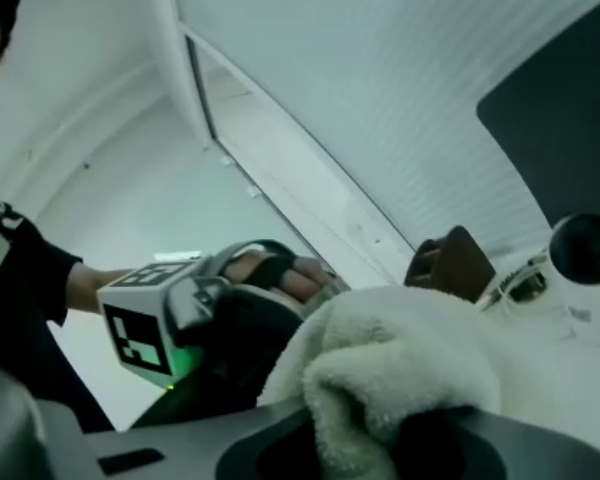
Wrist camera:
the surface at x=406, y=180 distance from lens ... 47.3cm.
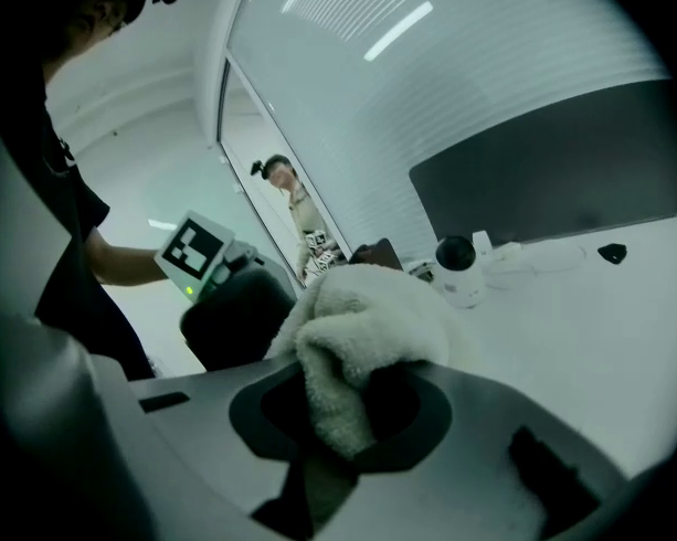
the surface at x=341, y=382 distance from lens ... 7.2cm.
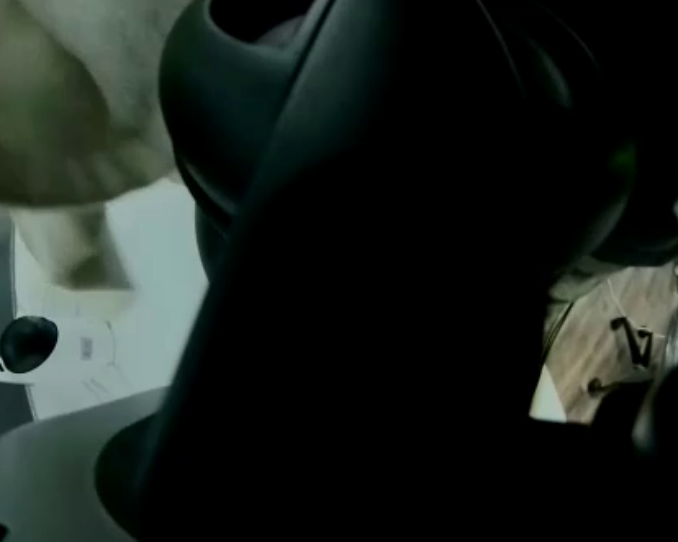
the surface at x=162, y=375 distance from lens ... 20.2cm.
